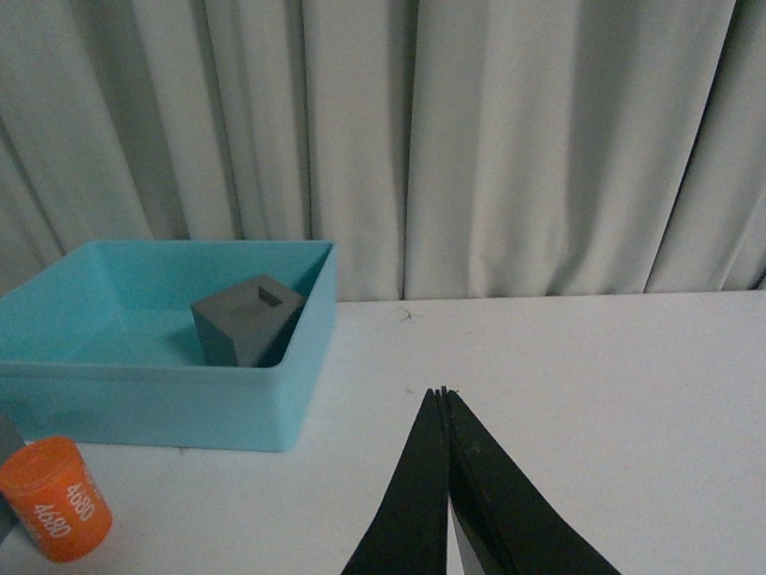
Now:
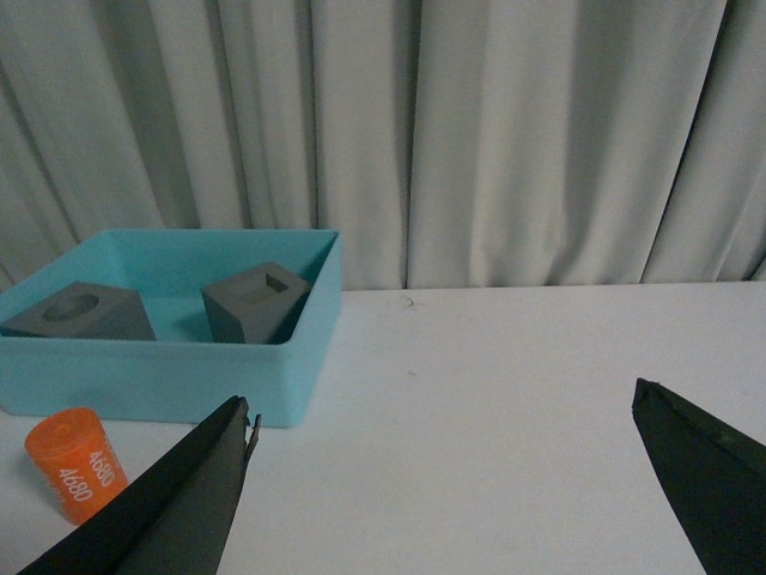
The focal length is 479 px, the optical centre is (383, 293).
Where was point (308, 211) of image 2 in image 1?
[301, 220]
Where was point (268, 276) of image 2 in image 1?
[261, 289]
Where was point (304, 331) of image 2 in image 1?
[297, 349]
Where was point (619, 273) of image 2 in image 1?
[622, 283]
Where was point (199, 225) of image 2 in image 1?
[188, 235]
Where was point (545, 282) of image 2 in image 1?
[546, 292]
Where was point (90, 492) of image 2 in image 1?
[68, 528]
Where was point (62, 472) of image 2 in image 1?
[37, 508]
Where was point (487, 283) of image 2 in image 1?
[487, 293]
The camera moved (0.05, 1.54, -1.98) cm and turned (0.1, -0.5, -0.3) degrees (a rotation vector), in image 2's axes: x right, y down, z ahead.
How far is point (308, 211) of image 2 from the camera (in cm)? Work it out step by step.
Match in image 1: (301, 220)
Lens distortion: small
Corrected for the turn = (301, 220) rotated by (-0.1, 0.5, 0.3) degrees = (306, 221)
Disparity in y = 221 - 211 = 10 px
Pixels from centre = 221 - 293 = -72 px
Depth = (focal length · move down - pixels from centre · move ahead) / disparity = (479 · 1.54 - (-72) · (-1.98)) / 10 = (737.66 - 142.56) / 10 = 595.1 / 10 = 59.5 cm
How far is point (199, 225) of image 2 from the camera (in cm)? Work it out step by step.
Match in image 1: (188, 235)
Lens distortion: small
Corrected for the turn = (188, 235) rotated by (-0.1, 0.5, 0.3) degrees = (193, 235)
Disparity in y = 235 - 225 = 10 px
Pixels from centre = 235 - 293 = -58 px
Depth = (focal length · move down - pixels from centre · move ahead) / disparity = (479 · 1.54 - (-58) · (-1.98)) / 10 = (737.66 - 114.84) / 10 = 622.82 / 10 = 62.3 cm
